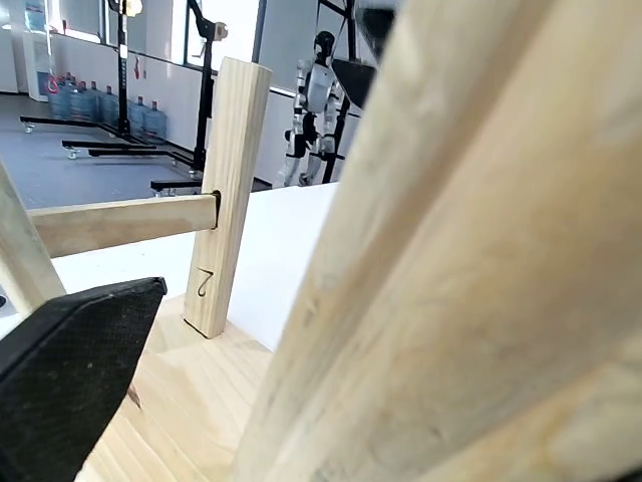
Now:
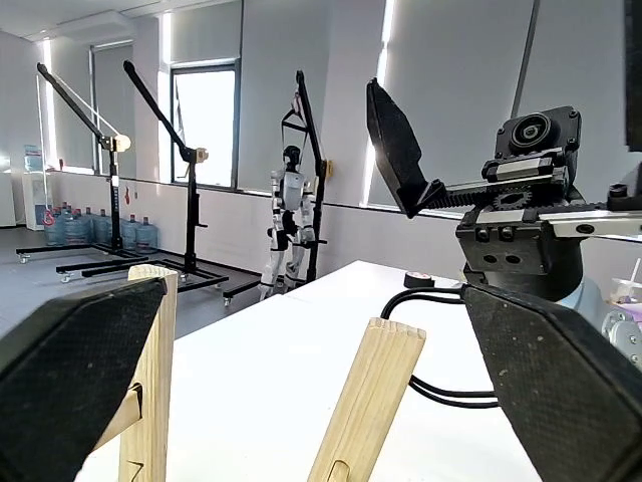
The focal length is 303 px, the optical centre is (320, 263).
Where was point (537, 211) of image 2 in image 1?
out of view
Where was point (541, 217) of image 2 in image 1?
out of view
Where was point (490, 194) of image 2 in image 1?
moved
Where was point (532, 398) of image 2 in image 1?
on the gripper
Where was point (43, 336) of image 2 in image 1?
on the gripper
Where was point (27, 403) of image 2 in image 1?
on the gripper
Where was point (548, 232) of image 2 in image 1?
out of view
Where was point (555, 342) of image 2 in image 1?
on the gripper
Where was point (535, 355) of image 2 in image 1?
on the gripper
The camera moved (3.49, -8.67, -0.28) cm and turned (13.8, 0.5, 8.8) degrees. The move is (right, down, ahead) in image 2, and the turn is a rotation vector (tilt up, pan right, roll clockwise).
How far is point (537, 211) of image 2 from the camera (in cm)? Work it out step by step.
Match in image 1: out of view, so can't triangulate
Depth by eye ≈ 15.2 cm
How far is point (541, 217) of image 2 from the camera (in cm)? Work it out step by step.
Match in image 1: out of view, so can't triangulate
Depth by eye ≈ 14.9 cm
